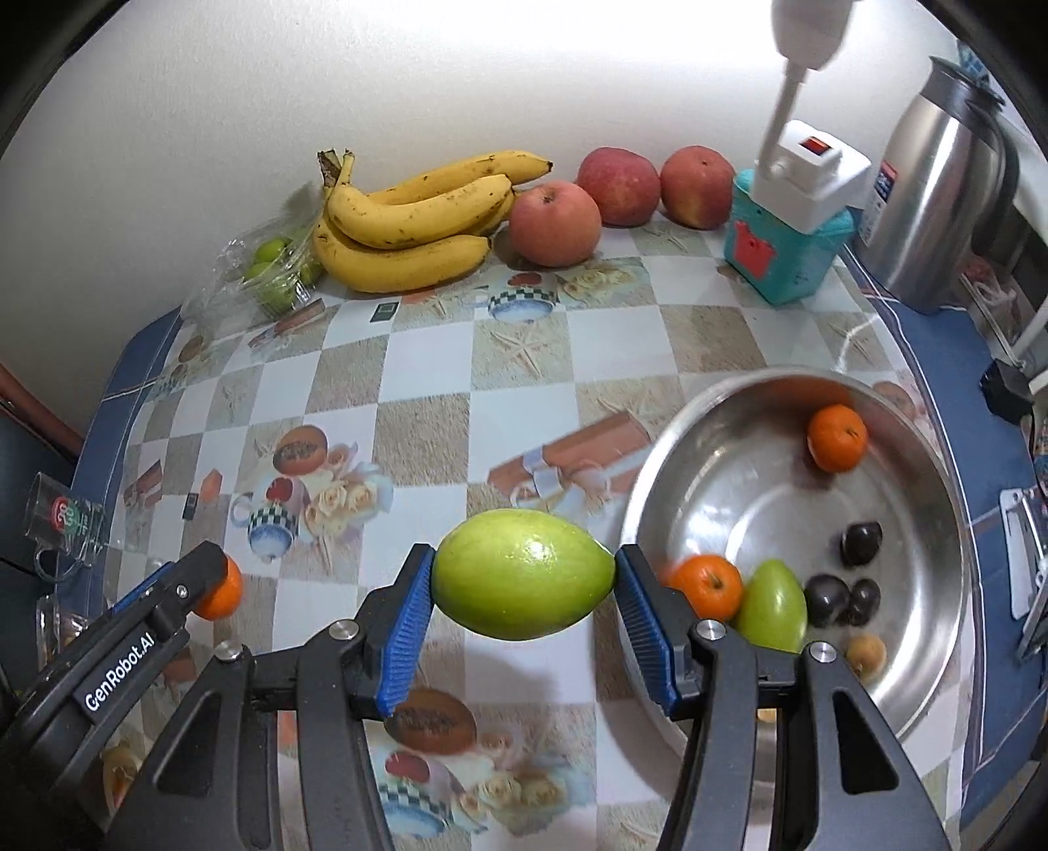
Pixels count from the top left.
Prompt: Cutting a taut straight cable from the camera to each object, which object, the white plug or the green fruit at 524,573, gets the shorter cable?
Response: The green fruit.

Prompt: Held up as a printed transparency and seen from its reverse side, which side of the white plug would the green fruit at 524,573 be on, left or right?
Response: Right.

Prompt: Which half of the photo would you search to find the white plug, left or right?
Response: Right.

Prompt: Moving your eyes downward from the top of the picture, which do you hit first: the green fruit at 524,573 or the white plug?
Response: The white plug.

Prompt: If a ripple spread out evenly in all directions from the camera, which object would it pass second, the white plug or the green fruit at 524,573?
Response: The white plug.

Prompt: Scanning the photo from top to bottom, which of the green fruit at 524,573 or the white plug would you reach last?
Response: The green fruit.

